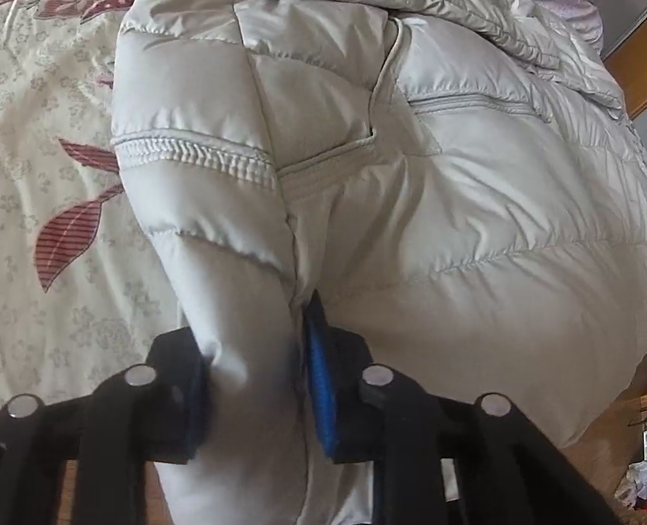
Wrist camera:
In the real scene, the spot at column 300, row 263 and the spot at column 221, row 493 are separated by 7 cm, point to point.
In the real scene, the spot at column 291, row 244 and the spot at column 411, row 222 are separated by 6 cm, point to point.
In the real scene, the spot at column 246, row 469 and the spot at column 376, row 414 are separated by 4 cm, point to point.
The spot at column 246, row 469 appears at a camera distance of 9 cm.
